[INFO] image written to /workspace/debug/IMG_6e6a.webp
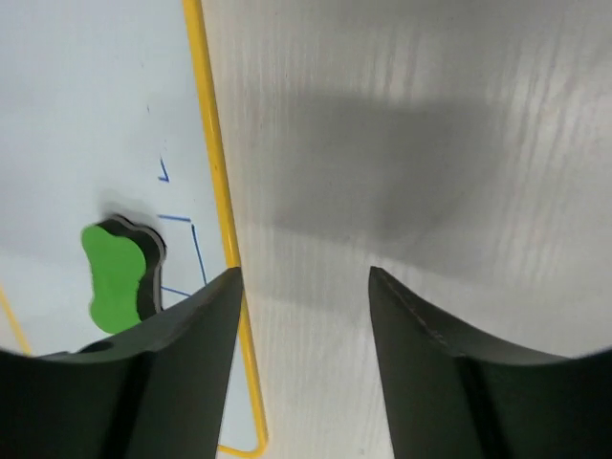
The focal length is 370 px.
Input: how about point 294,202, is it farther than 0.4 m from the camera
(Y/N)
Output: N
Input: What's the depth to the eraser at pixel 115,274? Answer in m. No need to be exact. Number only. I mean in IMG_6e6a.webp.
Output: 0.20
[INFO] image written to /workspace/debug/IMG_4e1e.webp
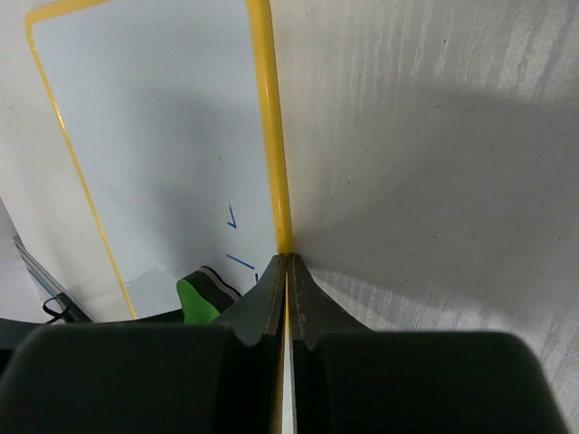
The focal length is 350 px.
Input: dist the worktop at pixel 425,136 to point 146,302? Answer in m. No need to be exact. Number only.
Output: 0.27
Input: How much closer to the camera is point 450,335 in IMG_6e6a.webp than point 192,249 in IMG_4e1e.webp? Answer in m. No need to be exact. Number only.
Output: 0.12
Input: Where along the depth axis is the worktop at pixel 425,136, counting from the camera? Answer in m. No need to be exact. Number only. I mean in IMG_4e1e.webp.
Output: 0.10
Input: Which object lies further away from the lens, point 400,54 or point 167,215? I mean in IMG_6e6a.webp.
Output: point 167,215
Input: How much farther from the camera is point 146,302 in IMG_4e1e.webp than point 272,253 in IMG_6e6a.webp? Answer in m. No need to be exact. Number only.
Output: 0.11
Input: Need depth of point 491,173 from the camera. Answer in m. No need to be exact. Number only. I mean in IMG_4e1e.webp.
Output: 0.09
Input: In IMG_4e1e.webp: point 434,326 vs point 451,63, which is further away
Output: point 434,326
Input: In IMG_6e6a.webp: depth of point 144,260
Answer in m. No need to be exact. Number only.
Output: 0.19
